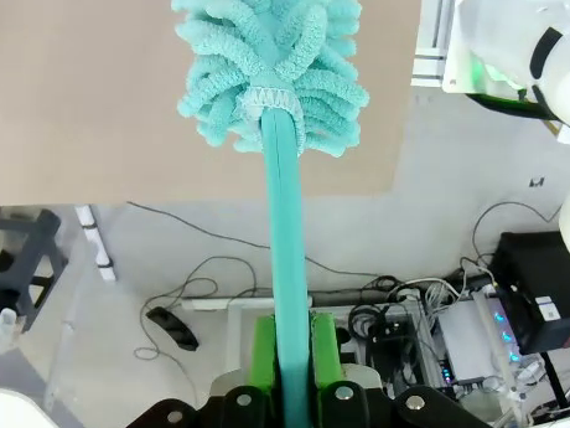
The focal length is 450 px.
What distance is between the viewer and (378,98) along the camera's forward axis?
1.535 feet

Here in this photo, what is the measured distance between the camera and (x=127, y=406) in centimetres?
282.8

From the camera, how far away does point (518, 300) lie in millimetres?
1661

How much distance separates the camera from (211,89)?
5.13 inches

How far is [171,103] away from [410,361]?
1.647 metres

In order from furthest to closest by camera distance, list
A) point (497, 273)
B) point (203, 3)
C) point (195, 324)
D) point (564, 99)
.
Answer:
point (195, 324), point (497, 273), point (564, 99), point (203, 3)

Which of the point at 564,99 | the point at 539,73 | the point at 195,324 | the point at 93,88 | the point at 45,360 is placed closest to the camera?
the point at 564,99

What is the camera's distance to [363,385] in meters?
0.113

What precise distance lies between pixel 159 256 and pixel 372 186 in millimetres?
1446

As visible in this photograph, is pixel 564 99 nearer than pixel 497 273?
Yes

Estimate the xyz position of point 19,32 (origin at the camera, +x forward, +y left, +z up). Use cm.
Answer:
(38.3, 27.4, 18.8)

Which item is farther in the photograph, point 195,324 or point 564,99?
point 195,324

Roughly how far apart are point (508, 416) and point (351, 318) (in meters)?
0.821

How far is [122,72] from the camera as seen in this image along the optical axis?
426 millimetres

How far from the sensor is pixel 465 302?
1976 millimetres

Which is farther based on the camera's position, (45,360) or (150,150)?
(45,360)

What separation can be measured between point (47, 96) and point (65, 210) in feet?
4.504

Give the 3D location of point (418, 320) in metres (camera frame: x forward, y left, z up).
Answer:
(1.840, -0.573, -0.455)

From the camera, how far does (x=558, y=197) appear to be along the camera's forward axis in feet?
5.501

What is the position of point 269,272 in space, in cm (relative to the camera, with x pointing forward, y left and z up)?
(191.2, 6.5, -24.9)

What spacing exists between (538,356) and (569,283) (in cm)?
47.2

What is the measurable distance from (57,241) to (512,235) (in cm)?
196.2

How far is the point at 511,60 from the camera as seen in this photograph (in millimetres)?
448
